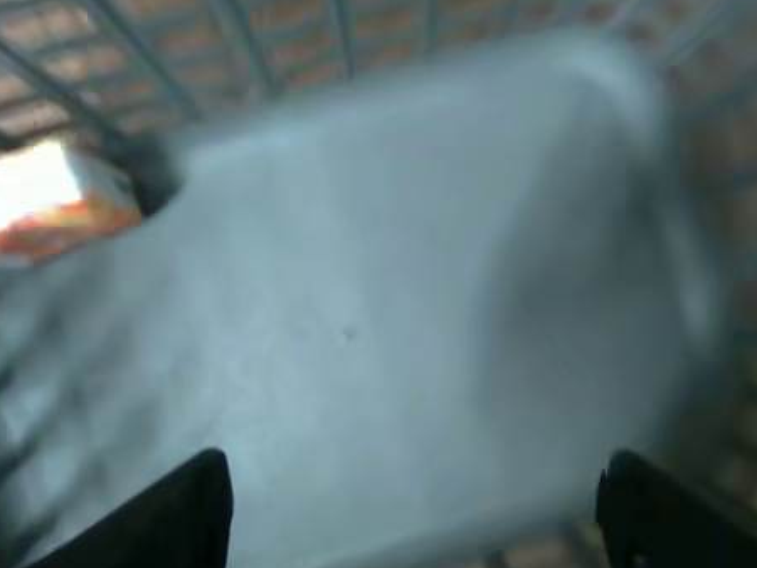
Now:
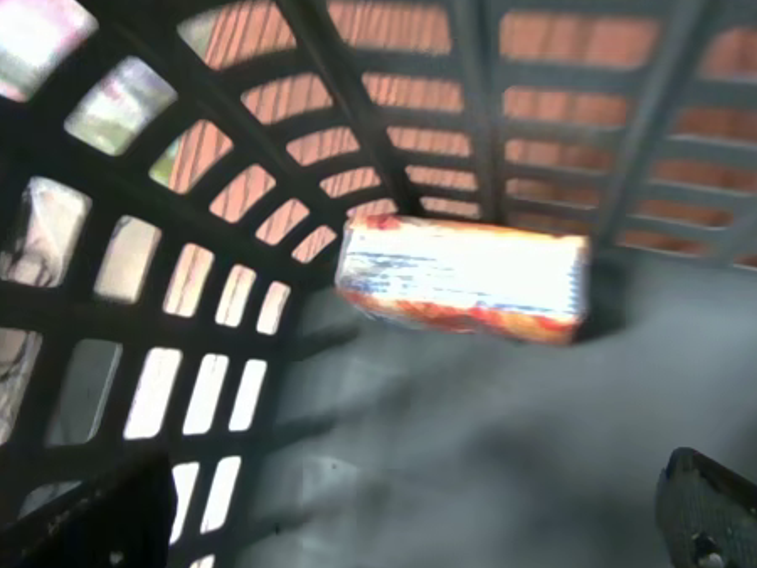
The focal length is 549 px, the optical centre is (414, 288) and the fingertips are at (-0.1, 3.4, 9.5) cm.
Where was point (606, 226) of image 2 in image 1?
[96, 123]
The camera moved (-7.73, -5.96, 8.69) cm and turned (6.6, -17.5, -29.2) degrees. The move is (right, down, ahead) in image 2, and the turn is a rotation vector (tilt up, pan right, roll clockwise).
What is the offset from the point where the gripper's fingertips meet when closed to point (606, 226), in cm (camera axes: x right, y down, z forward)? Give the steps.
In image 1: (96, 123)
Lens distortion: small
Without the rotation = (96, 123) rotated by (-6.6, 17.5, 29.2) degrees = (379, 122)
Shift in x = 379 - 606 = -227 px
Pixels from centre = 379 - 414 = -35 px
Depth = (focal length * move right - pixels from centre * move ahead) / shift = (549 * (-7.73) - (-35) * 8.69) / (-227) = (-4243.77 - (-304.15)) / (-227) = -3939.62 / (-227) = 17.4 cm
Right of the camera = (x - centre x) * depth / focal length = (606 - 414) * 17.4 / 549 = 6.1 cm
Down from the camera = (y - centre y) * depth / focal length = (226 - 288) * 17.4 / 549 = -2.0 cm
From the fingertips = (right, down, depth) - fingertips = (6.1, -2.0, 17.4) - (-0.1, 3.4, 9.5) = (6.2, -5.4, 7.9) cm
Would closing now pinch that exact spot? no
